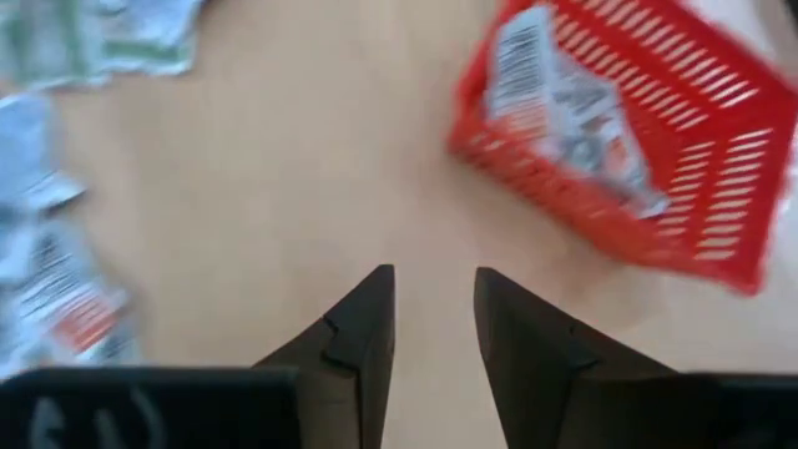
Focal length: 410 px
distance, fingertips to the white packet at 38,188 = 16.5cm
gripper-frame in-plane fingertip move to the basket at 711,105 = Right: 16.7cm; up: 4.0cm
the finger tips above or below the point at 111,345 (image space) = Above
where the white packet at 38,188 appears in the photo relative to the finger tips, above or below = Above
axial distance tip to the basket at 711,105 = 13.9cm
